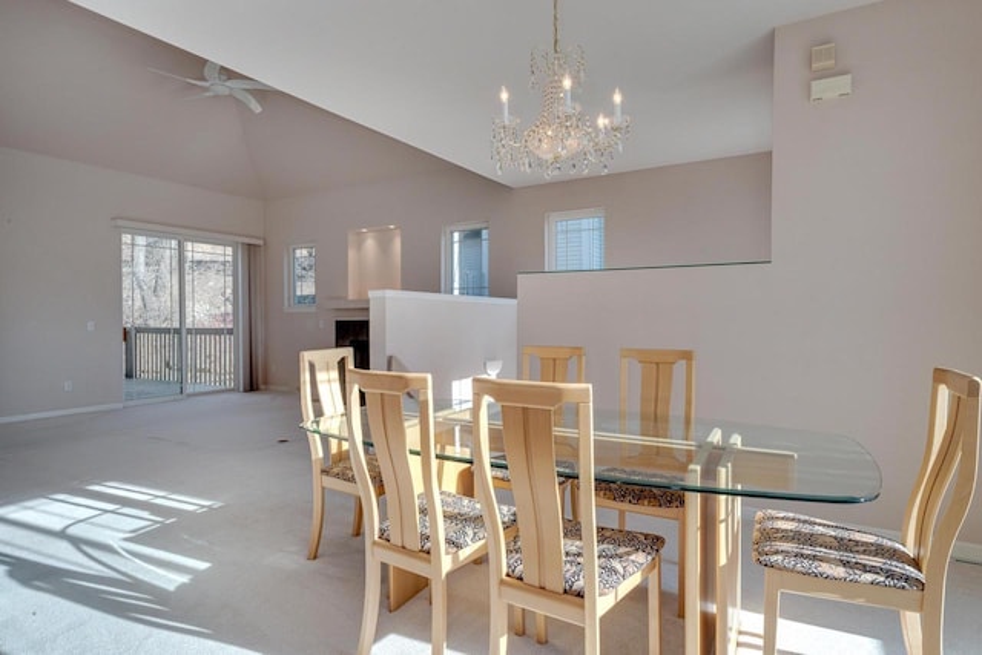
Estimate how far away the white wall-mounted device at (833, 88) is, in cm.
267.8
